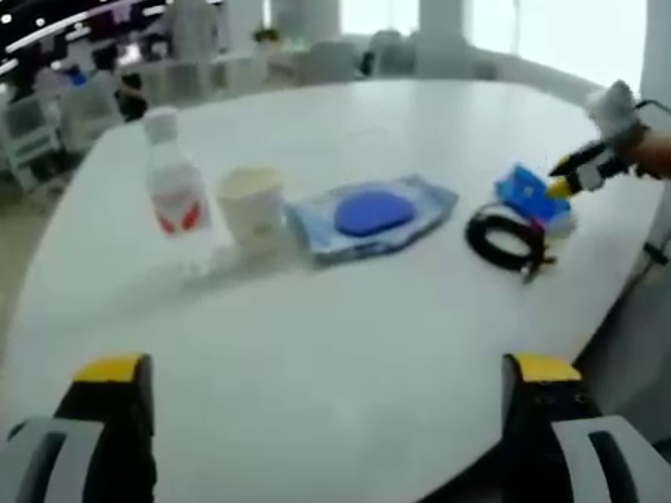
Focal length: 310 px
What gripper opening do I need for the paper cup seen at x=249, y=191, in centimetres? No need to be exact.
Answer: 7 centimetres
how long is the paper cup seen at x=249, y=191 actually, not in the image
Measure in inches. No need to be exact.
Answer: 4 inches
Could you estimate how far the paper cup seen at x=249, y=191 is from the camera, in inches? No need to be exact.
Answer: 12 inches
